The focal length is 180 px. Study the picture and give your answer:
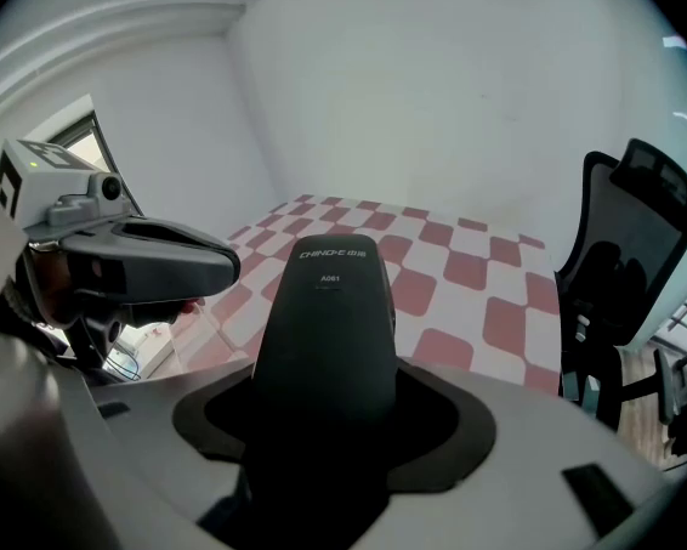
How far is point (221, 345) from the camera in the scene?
25.2 cm

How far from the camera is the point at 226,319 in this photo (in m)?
0.289

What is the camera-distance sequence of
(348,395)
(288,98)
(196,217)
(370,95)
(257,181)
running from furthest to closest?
(257,181)
(196,217)
(288,98)
(370,95)
(348,395)

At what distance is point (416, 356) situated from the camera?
0.209 m

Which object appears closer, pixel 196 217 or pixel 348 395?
pixel 348 395

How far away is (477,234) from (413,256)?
0.550 feet

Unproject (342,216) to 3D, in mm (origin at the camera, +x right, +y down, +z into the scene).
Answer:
(0, -158, 483)

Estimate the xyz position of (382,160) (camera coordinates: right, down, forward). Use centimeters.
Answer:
(22.6, -62.4, 89.9)

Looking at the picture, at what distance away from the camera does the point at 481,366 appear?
0.601 ft

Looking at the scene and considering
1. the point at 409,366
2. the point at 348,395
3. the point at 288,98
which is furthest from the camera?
the point at 288,98

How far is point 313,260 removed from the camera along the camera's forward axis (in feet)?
0.380

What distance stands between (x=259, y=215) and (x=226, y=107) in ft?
3.023

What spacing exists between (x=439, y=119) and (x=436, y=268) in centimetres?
80.1

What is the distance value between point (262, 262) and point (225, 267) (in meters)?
0.323

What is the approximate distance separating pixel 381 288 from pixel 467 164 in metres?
0.968

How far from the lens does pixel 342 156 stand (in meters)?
0.988

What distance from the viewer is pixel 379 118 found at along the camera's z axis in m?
0.740

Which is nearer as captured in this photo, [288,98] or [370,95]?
[370,95]

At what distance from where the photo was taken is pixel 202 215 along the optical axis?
1064 millimetres

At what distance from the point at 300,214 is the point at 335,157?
73.2 centimetres

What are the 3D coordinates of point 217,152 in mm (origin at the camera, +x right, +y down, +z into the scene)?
(-898, -886, 987)

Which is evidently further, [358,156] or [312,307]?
[358,156]

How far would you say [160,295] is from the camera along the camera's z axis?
0.205 feet
